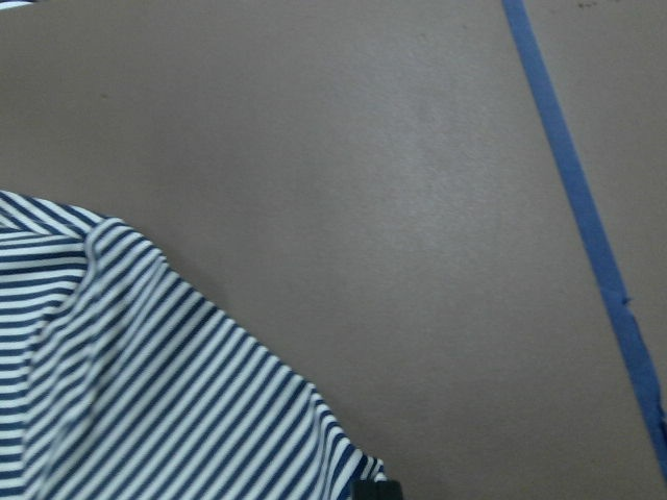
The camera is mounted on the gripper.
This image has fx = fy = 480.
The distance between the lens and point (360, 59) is 24.4cm.
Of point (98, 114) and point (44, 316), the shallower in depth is point (44, 316).
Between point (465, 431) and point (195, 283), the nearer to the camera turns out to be point (465, 431).
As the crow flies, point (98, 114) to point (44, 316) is 10.8cm.
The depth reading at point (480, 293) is 19.6cm.
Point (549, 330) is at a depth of 18.8cm.
